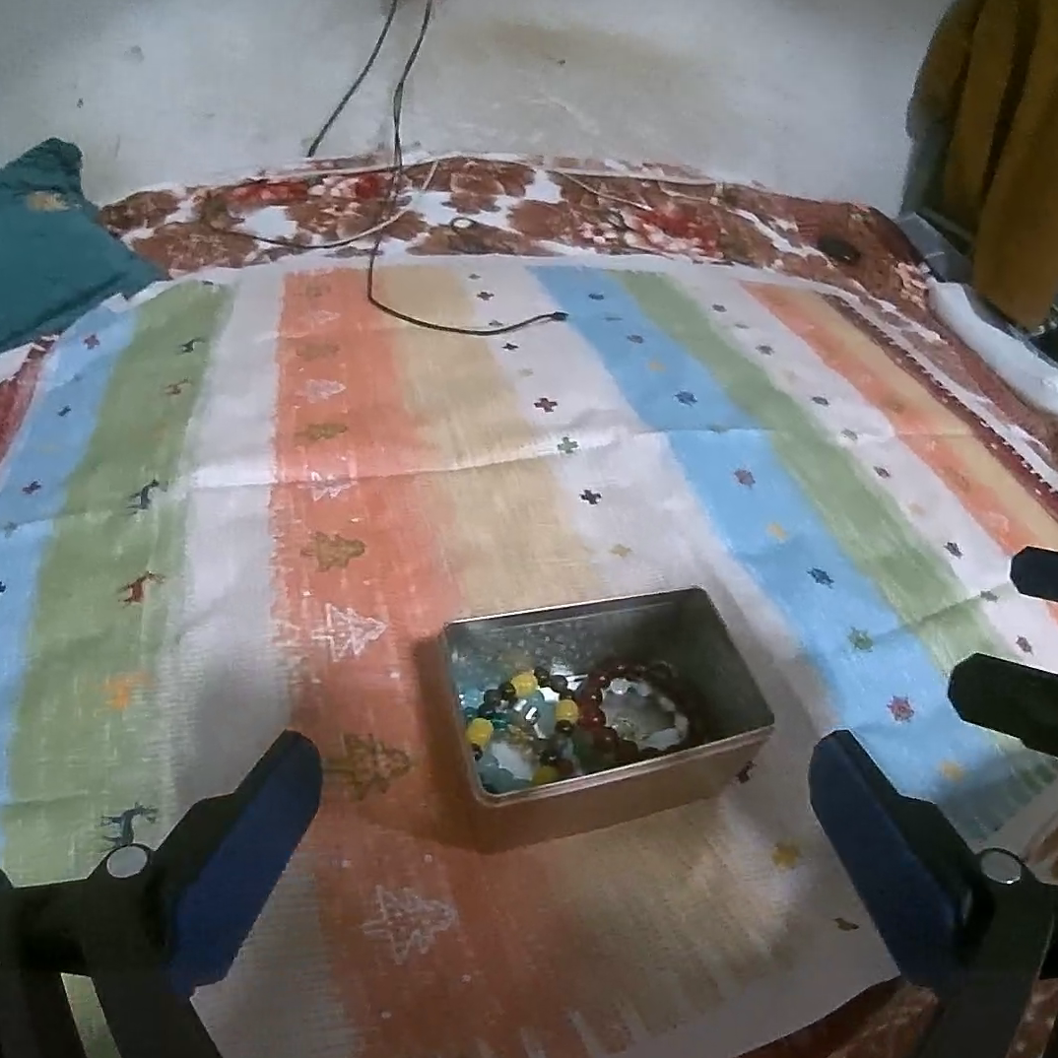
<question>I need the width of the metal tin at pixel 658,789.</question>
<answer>~5.9 in</answer>
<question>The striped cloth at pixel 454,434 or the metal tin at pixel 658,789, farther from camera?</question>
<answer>The striped cloth</answer>
